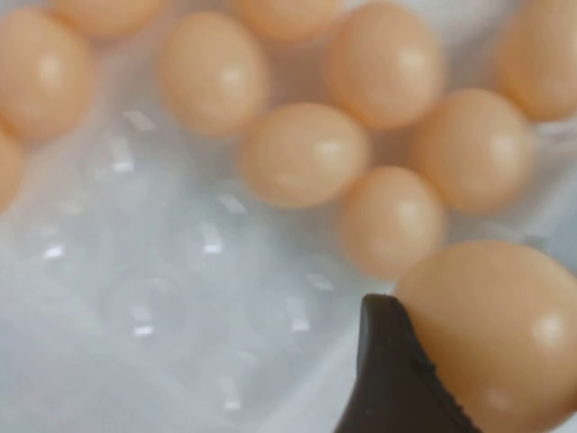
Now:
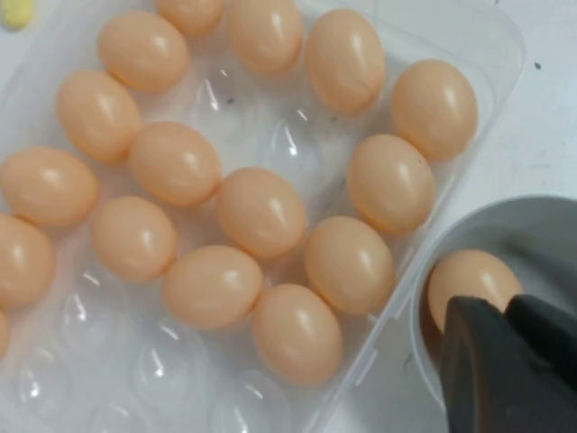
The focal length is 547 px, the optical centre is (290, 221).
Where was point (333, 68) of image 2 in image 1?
out of view
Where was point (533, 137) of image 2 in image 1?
out of view
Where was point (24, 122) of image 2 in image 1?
out of view
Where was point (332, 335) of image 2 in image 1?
[435, 232]
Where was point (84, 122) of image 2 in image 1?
out of view
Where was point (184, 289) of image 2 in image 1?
[266, 155]
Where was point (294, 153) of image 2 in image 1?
out of view
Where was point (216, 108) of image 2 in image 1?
out of view
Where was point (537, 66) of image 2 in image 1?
out of view
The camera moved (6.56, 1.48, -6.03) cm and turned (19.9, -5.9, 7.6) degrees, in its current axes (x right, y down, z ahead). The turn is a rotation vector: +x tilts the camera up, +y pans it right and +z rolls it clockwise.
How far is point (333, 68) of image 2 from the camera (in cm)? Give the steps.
Same point in image 1: out of view, so can't triangulate
Depth ≈ 30.7 cm
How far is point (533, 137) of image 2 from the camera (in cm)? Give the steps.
Same point in image 1: out of view, so can't triangulate
Depth ≈ 31.9 cm
